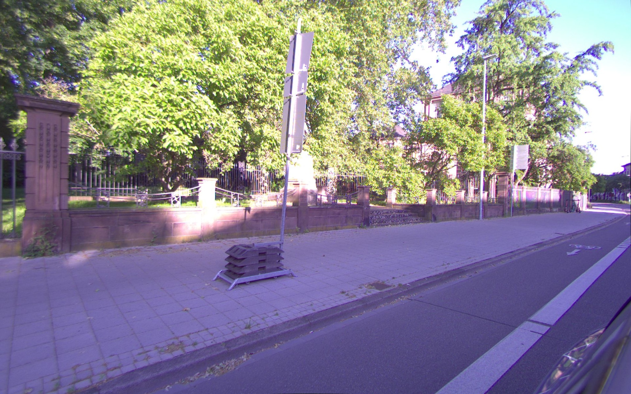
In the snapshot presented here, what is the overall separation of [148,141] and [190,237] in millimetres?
2480

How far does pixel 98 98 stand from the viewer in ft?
19.8

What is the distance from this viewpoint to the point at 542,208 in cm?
2578

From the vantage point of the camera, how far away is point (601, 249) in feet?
30.4

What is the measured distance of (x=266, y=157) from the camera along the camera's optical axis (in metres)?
8.31

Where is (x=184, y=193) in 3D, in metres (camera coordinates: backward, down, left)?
(-7.66, 0.01, 2.99)

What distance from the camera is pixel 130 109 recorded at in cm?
554

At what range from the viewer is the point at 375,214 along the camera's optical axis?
1338 centimetres

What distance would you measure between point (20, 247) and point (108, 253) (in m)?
1.41

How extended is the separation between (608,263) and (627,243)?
524 cm

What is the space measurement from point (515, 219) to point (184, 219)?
17052 mm

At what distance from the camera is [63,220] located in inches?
238

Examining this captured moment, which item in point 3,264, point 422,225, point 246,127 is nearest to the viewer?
point 3,264

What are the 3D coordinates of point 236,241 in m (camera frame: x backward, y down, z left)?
(-7.85, 1.11, 1.80)

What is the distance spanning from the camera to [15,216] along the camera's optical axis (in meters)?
5.79

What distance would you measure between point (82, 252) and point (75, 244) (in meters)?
0.28

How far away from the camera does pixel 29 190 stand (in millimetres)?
5742

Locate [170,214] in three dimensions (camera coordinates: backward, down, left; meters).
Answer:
(-7.41, 0.47, 3.19)

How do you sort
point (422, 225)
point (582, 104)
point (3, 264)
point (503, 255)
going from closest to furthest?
1. point (3, 264)
2. point (503, 255)
3. point (422, 225)
4. point (582, 104)

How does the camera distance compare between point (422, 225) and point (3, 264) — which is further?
point (422, 225)

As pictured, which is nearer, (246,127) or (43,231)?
(43,231)

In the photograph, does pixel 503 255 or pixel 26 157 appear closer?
pixel 26 157

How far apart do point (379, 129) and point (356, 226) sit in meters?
26.2
